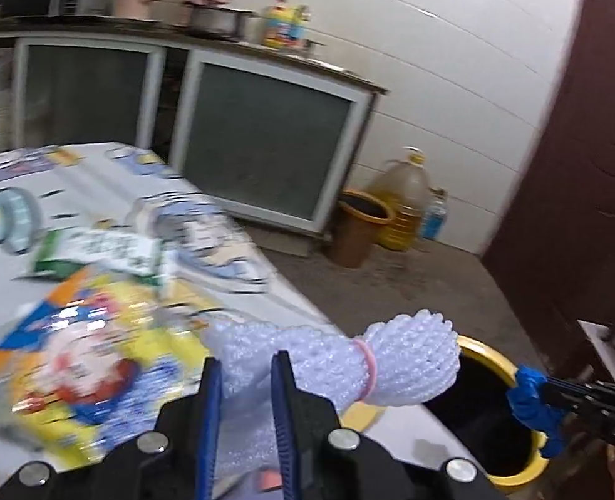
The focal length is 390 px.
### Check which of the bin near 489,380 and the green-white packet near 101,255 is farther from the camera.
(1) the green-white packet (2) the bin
2

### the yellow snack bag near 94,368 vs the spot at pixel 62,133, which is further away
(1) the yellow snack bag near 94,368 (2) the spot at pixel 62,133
2

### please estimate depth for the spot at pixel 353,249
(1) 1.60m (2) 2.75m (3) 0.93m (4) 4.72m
1

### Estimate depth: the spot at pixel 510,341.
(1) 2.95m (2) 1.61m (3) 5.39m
2

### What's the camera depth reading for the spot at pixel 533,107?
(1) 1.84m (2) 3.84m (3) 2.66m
1

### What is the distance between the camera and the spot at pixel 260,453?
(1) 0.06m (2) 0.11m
2

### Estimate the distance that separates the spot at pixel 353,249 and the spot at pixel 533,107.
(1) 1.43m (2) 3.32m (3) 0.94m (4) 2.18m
1

